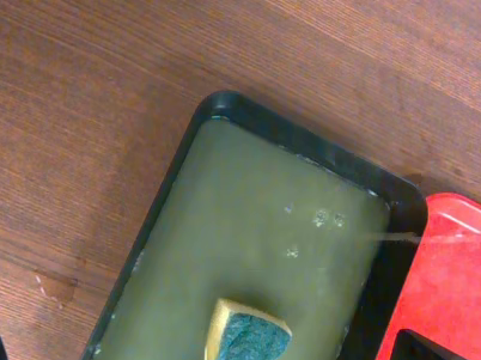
From the camera's view, the hand is located, with respect to the shallow pale liquid seen at (261, 240), on the left.
In the image, the sideways direction away from the sponge seen at (250, 336) for the gripper is left.
Sliding the shallow pale liquid seen at (261, 240) over to the sponge seen at (250, 336) would move it in the image in this vertical direction: down.
